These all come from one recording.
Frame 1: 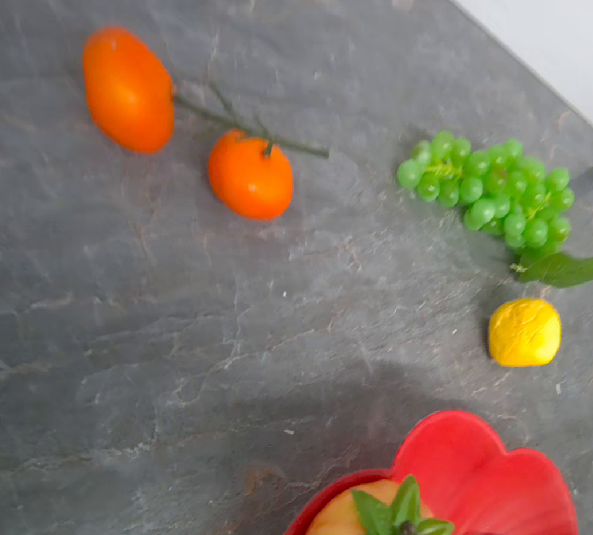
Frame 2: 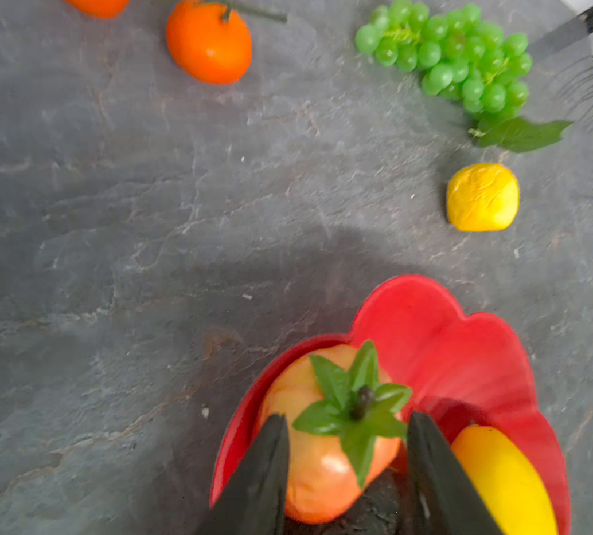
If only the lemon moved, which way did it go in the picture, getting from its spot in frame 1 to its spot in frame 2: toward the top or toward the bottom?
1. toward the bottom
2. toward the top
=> 2
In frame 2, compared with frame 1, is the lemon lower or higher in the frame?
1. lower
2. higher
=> 2
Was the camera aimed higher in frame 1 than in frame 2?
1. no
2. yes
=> 2
